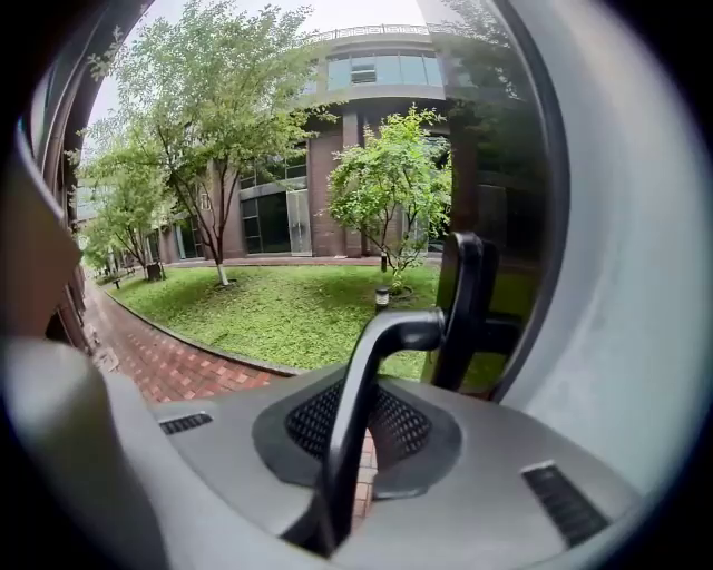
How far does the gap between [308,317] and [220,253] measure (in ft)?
9.259

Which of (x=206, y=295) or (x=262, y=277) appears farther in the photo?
(x=262, y=277)

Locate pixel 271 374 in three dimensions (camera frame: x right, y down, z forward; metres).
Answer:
(-0.778, 0.821, 1.282)

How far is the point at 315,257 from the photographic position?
581.3 cm

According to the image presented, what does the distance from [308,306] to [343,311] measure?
56.3 centimetres

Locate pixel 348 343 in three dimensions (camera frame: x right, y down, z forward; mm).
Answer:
(-110, 629, 1663)

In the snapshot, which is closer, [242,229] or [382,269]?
[382,269]

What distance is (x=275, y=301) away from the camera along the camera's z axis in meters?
2.620

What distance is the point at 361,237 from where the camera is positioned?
5.404 meters

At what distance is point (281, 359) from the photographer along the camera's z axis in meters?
1.445

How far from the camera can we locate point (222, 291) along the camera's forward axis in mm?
2990

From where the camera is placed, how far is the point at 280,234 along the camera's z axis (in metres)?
6.138

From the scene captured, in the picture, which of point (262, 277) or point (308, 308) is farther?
point (262, 277)

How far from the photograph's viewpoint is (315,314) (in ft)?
7.258

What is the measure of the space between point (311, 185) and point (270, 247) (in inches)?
119.17

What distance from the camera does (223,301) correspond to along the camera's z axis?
257.1 centimetres

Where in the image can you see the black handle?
(384, 333)

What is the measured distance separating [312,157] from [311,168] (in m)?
0.406
